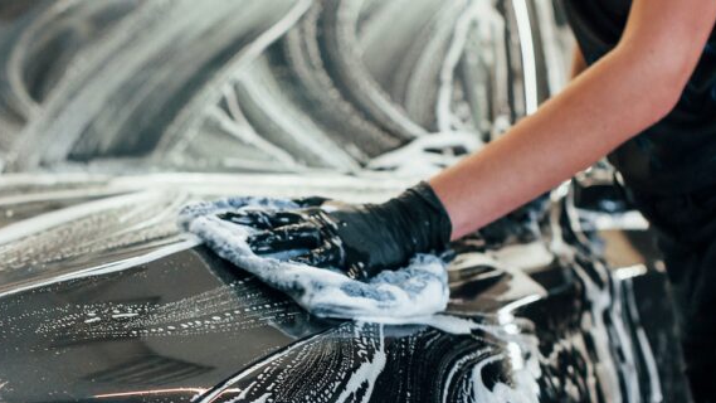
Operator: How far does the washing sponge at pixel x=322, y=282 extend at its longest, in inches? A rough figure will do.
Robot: 10 inches.
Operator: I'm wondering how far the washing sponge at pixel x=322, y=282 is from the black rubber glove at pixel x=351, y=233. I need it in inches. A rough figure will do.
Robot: 6 inches.
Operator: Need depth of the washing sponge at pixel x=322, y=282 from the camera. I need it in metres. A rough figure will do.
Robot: 2.11 metres.
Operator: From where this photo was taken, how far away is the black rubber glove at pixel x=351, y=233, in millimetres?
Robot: 2257 millimetres.
